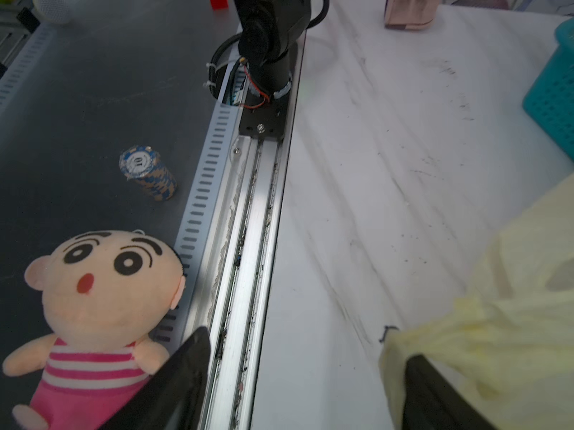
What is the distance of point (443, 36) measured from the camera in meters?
0.437

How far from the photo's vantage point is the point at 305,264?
30.6cm

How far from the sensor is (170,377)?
0.236 ft

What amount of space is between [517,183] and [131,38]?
68.2 centimetres

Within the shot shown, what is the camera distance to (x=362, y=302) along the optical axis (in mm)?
290

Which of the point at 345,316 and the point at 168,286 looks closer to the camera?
the point at 168,286

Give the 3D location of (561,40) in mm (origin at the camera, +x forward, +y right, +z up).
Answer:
(287, 353, 209)

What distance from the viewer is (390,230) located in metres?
0.316

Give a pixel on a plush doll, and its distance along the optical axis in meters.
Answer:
(108,283), 0.214 meters

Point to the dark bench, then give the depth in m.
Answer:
(71,111), 0.390 m

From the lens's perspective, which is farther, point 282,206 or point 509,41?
point 509,41

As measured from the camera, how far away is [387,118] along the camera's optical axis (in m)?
0.377

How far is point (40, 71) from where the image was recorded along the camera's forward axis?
42.0 centimetres

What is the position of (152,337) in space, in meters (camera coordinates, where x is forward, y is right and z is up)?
(0.284, -0.152, -0.129)

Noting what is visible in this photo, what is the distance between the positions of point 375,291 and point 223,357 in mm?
189

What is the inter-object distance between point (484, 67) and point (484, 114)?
4.07 inches

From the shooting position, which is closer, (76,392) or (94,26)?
(76,392)

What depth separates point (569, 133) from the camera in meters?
0.325

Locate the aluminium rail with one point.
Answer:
[243, 260]

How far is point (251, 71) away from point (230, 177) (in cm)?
15.0
